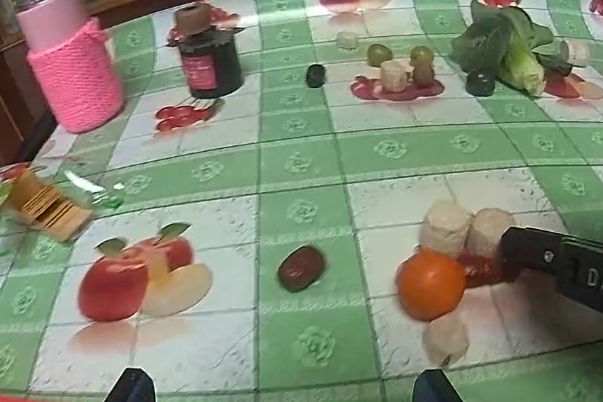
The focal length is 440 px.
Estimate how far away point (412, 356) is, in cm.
19.7
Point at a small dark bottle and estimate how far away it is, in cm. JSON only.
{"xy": [211, 65], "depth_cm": 37.5}
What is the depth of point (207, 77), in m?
0.383
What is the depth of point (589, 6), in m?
0.417
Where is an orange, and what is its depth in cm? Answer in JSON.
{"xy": [428, 280], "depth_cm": 19.4}
